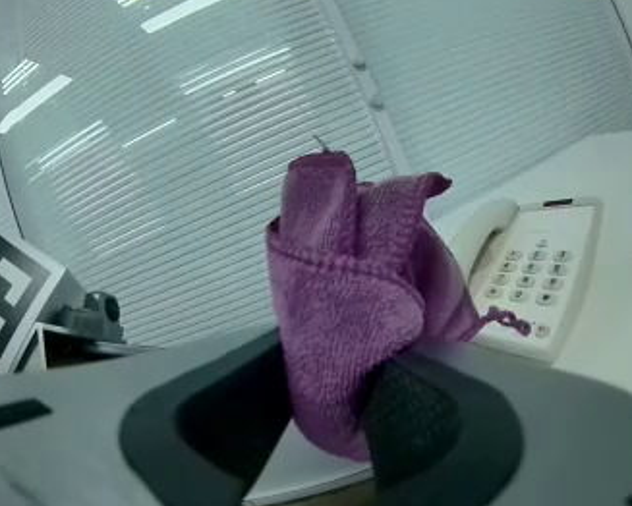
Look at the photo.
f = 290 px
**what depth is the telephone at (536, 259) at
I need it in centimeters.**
Approximately 27.7 cm.

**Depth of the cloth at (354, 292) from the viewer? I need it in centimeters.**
Roughly 8.8 cm from the viewpoint.

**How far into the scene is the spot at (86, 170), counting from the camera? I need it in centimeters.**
66.2 cm.

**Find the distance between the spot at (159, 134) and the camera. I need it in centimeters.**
Its depth is about 64.2 cm.

